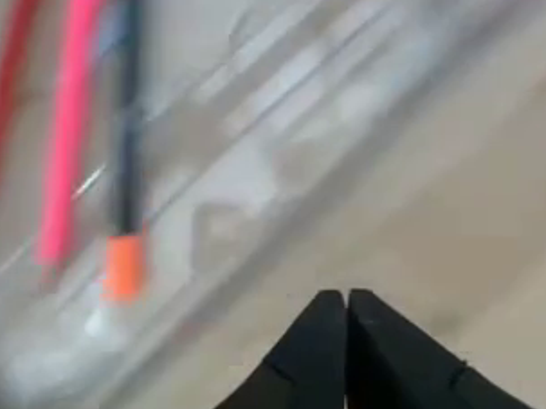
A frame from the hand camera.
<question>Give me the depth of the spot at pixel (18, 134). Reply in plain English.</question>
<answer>Looking through the camera, the spot at pixel (18, 134) is about 22.1 cm away.</answer>
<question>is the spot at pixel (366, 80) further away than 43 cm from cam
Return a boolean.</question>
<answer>False</answer>
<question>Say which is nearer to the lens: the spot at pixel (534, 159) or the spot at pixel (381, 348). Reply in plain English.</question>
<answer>Between the spot at pixel (381, 348) and the spot at pixel (534, 159), the nearer to the camera turns out to be the spot at pixel (381, 348).</answer>
